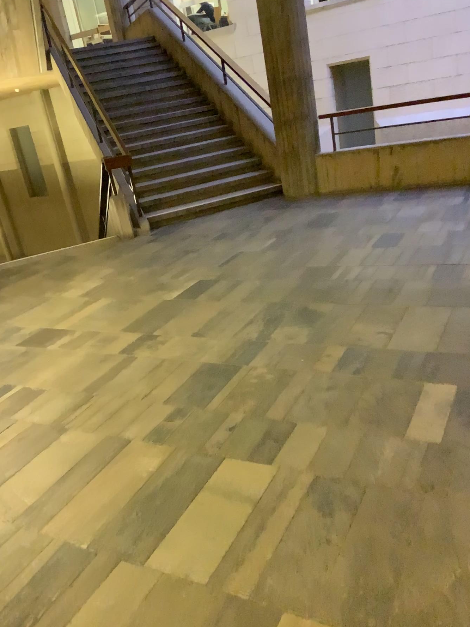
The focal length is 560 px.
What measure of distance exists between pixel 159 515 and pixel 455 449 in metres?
1.16

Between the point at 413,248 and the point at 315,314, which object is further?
the point at 413,248

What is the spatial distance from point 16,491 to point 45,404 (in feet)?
2.45

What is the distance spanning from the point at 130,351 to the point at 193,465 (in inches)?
54.2

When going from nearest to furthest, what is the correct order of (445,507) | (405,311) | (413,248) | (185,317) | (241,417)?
(445,507)
(241,417)
(405,311)
(185,317)
(413,248)

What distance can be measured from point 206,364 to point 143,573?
149 centimetres

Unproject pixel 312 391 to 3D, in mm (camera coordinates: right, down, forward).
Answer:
(382, 381, 2774)

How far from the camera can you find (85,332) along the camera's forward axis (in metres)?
4.05

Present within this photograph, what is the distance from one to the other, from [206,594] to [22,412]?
1750 millimetres

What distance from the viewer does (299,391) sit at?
2.80m

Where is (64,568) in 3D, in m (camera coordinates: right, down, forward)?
(-0.60, 0.89, 1.97)

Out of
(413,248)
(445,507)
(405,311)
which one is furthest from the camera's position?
(413,248)

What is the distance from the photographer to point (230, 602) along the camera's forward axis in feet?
5.64

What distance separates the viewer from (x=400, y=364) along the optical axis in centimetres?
287

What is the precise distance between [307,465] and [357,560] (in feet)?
1.67

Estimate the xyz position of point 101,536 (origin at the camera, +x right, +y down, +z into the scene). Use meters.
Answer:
(-0.49, 0.82, 2.08)

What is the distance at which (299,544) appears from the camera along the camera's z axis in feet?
6.16

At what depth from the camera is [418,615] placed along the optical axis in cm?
158

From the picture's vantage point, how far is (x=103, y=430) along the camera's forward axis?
2.76 metres

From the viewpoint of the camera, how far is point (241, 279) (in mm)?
4559

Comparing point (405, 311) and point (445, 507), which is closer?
point (445, 507)

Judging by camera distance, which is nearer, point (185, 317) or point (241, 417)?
point (241, 417)

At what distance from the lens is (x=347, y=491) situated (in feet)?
6.80
